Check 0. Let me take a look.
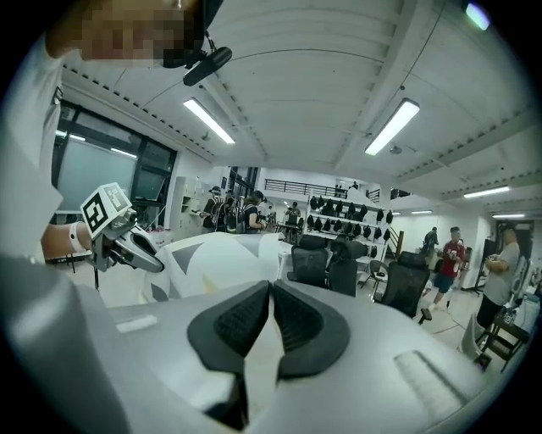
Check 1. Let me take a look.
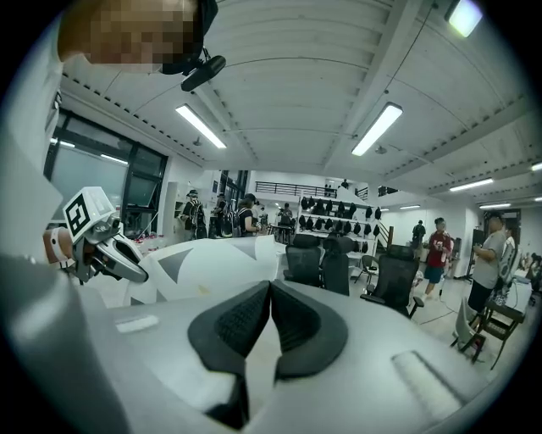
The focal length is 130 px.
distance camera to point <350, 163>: 2.84 m
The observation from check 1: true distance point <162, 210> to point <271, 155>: 3.18 m
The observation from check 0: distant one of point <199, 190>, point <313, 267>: point <199, 190>
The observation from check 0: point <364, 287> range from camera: 2.28 m
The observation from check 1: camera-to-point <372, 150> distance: 2.07 m
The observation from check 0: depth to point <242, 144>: 2.93 m
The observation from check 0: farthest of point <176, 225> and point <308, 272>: point <176, 225>
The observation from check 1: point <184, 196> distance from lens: 2.86 m
